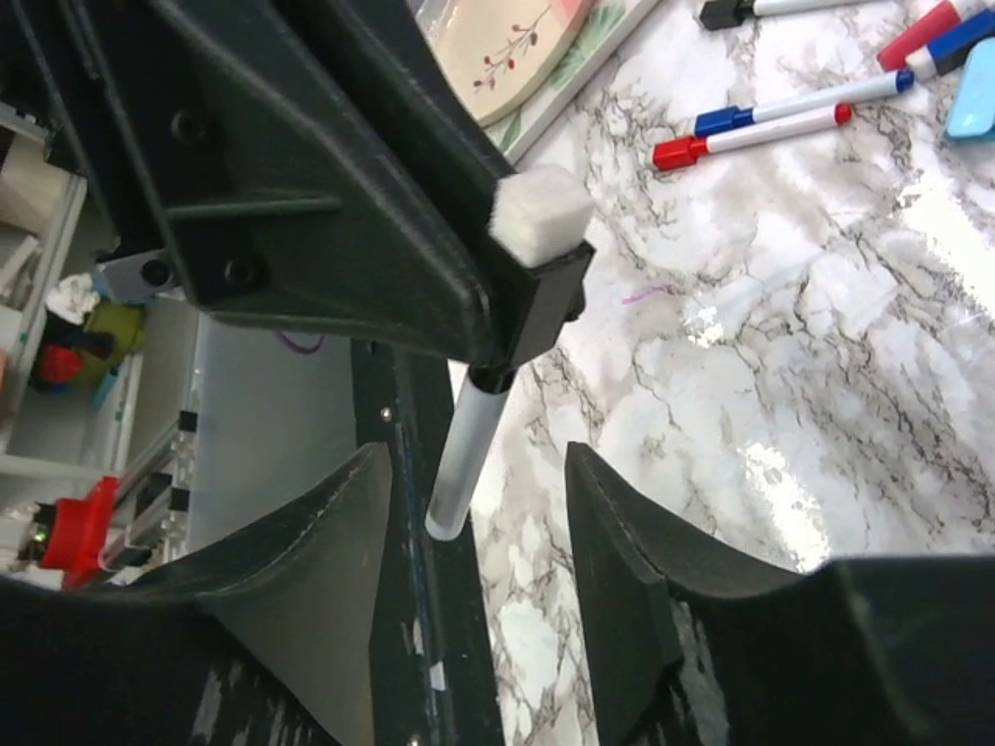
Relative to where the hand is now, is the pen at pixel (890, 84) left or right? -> Should be right.
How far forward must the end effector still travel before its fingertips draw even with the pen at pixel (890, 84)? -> About 7.6 inches along the axis.
